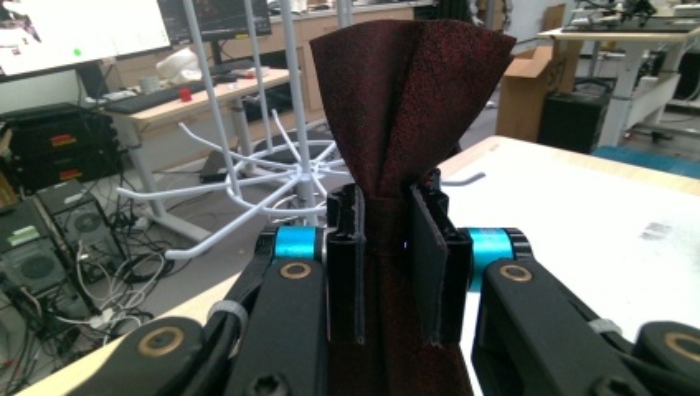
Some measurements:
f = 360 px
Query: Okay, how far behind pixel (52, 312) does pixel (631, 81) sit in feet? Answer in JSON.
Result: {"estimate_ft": 2}
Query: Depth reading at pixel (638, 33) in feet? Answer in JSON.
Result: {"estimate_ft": 5}
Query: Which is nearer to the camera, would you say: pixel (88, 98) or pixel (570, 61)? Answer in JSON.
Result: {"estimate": "pixel (88, 98)"}
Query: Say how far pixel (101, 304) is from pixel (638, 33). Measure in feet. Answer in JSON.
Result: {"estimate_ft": 8}
